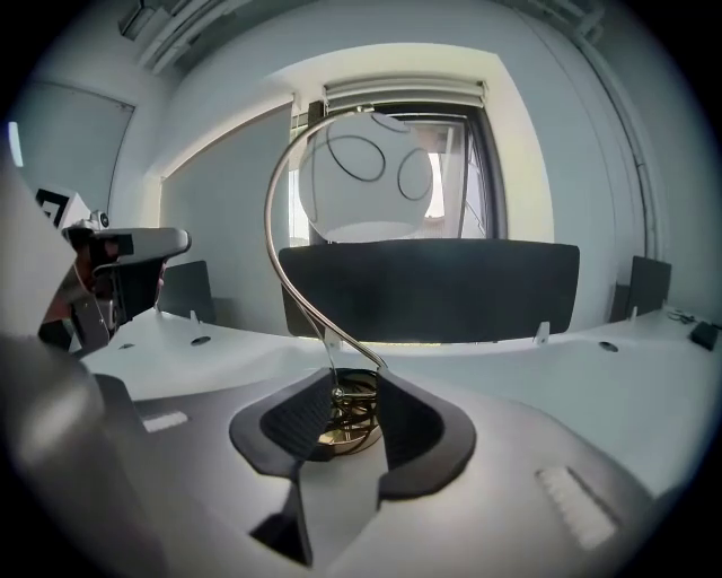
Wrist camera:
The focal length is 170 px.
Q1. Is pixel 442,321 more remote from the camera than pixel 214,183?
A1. Nope.

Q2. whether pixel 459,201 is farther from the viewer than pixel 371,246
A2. Yep.

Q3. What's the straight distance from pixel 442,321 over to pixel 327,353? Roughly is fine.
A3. Roughly 0.27 metres.

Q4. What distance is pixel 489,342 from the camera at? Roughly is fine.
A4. Roughly 0.36 metres.

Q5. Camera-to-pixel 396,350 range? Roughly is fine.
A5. 0.38 metres.

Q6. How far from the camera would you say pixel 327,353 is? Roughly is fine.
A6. Maybe 0.37 metres.

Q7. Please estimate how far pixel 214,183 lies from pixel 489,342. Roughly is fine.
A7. 1.24 metres

